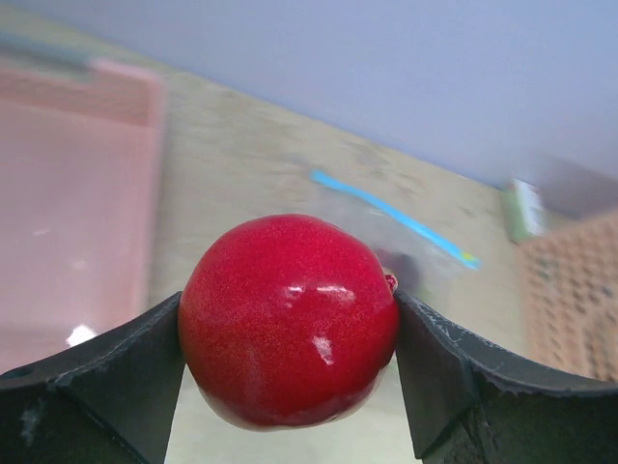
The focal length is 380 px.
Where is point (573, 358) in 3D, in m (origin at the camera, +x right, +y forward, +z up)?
(0.366, 0.524, -0.173)

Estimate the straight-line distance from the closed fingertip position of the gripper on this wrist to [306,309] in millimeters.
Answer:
46

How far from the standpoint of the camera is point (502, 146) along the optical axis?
0.596 meters

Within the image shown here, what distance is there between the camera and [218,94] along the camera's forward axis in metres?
0.499

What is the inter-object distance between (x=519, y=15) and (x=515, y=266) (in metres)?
0.395

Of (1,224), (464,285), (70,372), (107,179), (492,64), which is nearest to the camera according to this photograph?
(70,372)

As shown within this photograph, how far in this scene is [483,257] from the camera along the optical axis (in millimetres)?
614

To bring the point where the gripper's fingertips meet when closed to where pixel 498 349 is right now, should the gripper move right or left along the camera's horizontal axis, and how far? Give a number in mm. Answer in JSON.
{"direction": "right", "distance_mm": 52}

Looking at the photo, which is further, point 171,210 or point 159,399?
point 171,210

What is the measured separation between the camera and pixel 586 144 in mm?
580

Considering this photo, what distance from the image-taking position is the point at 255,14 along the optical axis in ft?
1.370

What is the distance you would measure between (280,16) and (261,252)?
1.299 ft

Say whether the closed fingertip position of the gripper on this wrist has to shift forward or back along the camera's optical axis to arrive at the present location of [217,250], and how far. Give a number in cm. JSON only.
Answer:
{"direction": "back", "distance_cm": 3.0}

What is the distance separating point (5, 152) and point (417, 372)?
441 millimetres

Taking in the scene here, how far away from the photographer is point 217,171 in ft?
1.519

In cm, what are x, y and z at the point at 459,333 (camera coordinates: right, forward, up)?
(3.8, 9.7, -2.6)

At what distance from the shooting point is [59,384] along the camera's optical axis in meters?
0.065

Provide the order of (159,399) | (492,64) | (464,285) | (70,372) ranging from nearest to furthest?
(70,372) < (159,399) < (492,64) < (464,285)

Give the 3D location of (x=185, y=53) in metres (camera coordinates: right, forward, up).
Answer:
(-0.161, 0.468, 0.228)

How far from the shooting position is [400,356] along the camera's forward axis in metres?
0.130

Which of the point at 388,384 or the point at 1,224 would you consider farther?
the point at 388,384

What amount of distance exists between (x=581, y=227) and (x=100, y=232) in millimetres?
644

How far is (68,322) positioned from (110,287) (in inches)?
1.83

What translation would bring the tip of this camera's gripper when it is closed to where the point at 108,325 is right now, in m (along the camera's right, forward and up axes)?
(-0.190, 0.211, -0.062)

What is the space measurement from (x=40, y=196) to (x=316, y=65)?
344 mm

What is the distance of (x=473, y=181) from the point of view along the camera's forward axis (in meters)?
0.665

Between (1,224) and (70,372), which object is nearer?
(70,372)
